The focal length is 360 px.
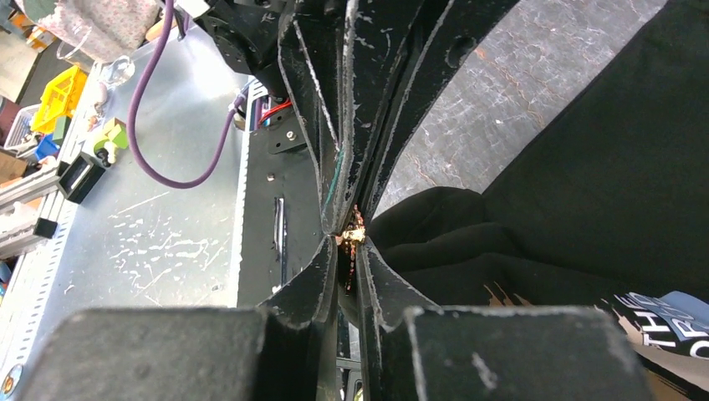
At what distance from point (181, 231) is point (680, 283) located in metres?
0.469

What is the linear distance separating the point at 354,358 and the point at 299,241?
124 millimetres

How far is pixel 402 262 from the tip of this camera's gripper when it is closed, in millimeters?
122

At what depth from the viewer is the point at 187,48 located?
63.3 cm

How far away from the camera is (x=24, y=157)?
7.961 feet

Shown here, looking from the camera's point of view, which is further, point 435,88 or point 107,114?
point 107,114

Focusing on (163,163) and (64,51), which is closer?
(163,163)

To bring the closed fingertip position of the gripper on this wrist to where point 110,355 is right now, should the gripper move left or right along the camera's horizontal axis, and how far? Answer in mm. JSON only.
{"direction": "left", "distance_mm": 20}

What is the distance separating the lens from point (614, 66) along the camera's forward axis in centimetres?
29.2

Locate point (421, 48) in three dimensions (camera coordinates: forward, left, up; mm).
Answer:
(101, -19, 43)

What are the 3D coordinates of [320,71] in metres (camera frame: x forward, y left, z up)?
(0.127, 0.011, 0.046)

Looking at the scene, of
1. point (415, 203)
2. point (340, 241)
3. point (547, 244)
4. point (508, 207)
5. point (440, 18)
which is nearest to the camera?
point (440, 18)

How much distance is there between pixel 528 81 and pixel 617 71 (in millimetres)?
65

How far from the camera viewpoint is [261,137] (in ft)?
1.463

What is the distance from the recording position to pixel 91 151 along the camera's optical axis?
62.0 cm

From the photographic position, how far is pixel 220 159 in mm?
467

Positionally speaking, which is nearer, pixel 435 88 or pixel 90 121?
pixel 435 88

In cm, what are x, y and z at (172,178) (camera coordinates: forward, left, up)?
(49.6, 24.8, 3.2)

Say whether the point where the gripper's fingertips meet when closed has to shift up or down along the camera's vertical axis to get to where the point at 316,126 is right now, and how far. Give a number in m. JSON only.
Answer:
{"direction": "up", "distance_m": 0.047}

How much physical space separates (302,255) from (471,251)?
0.557 ft

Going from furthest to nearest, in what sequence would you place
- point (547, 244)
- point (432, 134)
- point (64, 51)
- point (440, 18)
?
point (64, 51) → point (432, 134) → point (547, 244) → point (440, 18)

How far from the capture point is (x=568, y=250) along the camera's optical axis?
0.253 meters

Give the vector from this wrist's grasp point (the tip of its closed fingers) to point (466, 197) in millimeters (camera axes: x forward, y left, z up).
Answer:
(147, -95, 20)

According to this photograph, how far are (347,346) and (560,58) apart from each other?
0.312m

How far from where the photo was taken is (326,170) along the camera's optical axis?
143 mm

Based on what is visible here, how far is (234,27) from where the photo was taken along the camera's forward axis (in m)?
0.327

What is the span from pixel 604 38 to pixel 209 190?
0.441 metres
